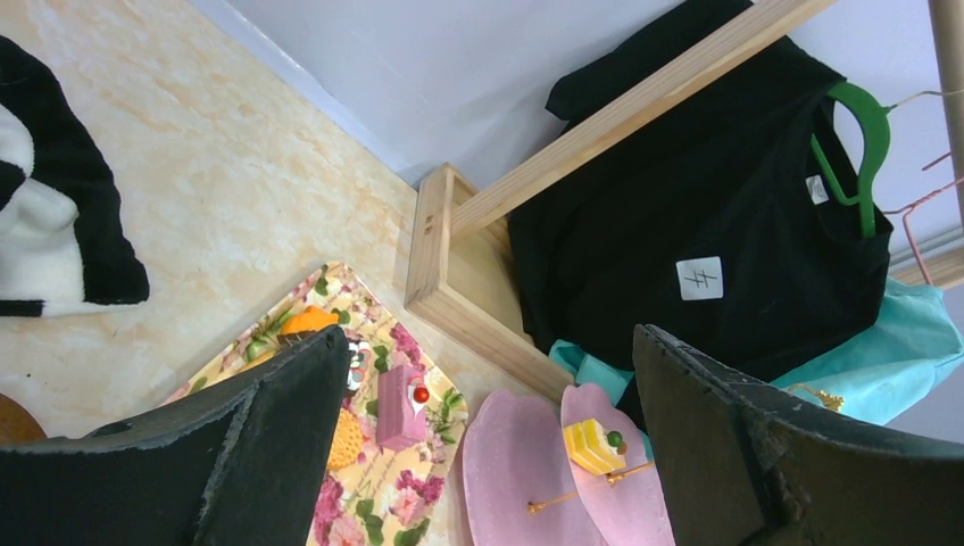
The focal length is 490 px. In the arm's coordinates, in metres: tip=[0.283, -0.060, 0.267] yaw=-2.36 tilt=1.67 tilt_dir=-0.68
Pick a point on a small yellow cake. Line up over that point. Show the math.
Small yellow cake: pixel (590, 449)
Spot straight below the gripper: (132, 543)
Error right in the image ≈ 0.281 m
Error up in the image ≈ 0.124 m
Image right, in the arm's axes = (cos(yaw), sin(yaw)) = (cos(-2.36), sin(-2.36)) = (-0.710, -0.704)
Image up, in the arm's axes = (-sin(yaw), cos(yaw)) = (0.704, -0.710)
Move = error right * image right + error up * image up = 0.281 * (-0.710, -0.704) + 0.124 * (0.704, -0.710) = (-0.112, -0.286) m
New position = tip + move = (0.283, -0.060) + (-0.112, -0.286) = (0.171, -0.346) m
Length of the move = sqrt((-0.112)^2 + (-0.286)^2) = 0.307 m
Already lined up (within 0.02 m)? 0.307 >= 0.02, so no
